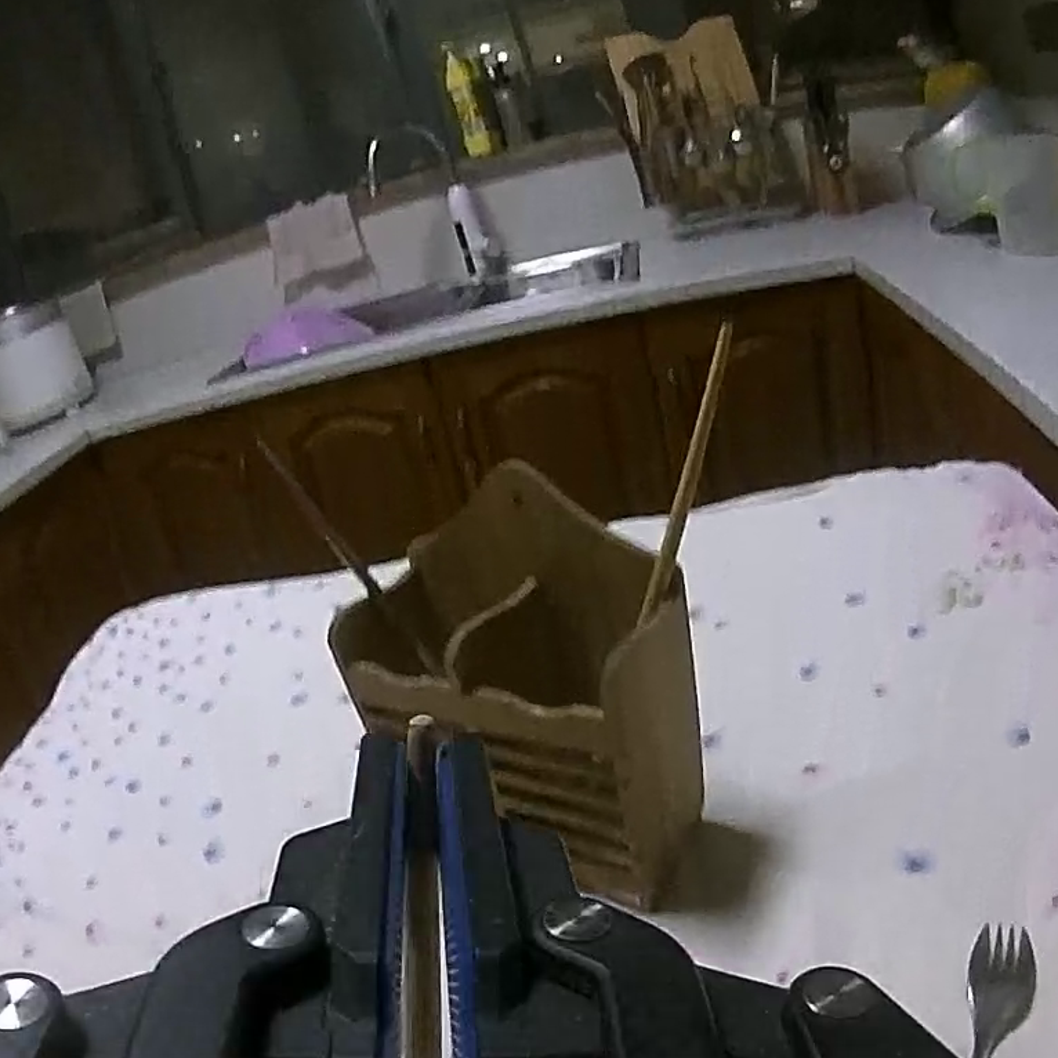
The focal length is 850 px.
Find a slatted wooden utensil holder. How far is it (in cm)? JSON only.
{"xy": [618, 727], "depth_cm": 30.1}
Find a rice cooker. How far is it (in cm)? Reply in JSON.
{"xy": [35, 372], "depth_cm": 175.4}
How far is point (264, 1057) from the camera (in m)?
0.06
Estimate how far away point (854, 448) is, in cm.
125.6
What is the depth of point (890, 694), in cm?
40.4
